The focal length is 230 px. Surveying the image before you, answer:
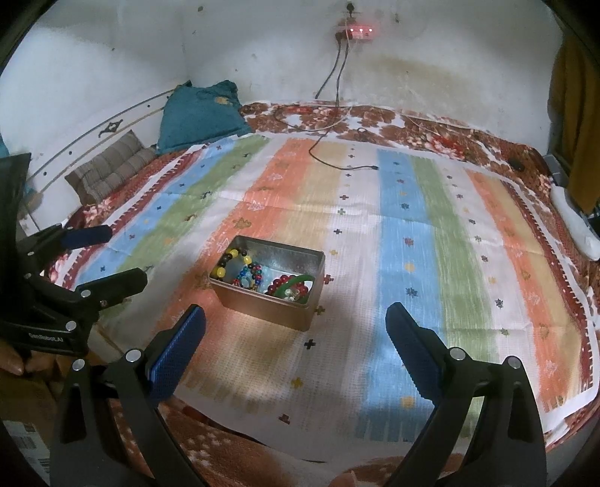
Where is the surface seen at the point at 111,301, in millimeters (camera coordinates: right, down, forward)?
(-110, 32, 99)

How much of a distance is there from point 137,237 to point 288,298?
0.387 meters

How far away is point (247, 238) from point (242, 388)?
0.213 m

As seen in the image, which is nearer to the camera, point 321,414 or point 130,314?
point 321,414

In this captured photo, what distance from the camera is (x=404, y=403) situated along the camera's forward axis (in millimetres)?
208

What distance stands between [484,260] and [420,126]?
70.7cm

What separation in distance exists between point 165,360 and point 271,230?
1.251 ft

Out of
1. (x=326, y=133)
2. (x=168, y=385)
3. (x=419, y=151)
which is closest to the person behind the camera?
(x=168, y=385)

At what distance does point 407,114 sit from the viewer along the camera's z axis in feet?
2.761

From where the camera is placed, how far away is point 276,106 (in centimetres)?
99.0

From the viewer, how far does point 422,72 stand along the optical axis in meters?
0.700

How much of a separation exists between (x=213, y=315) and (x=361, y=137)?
779 millimetres

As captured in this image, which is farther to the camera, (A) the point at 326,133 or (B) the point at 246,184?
(A) the point at 326,133

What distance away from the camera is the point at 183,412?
0.194m

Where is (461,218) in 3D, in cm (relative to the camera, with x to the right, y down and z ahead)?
(38.7, -6.5, 44.9)

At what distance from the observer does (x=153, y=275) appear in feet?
1.170

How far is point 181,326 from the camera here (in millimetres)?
86

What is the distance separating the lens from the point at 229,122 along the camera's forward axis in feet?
2.740

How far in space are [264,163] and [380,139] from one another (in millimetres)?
452

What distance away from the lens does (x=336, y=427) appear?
0.194m

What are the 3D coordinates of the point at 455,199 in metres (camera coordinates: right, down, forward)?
(0.417, -0.124, 0.505)

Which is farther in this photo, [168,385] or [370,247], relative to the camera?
[370,247]

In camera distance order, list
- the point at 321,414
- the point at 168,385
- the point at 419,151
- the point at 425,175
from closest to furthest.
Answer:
the point at 168,385, the point at 321,414, the point at 425,175, the point at 419,151
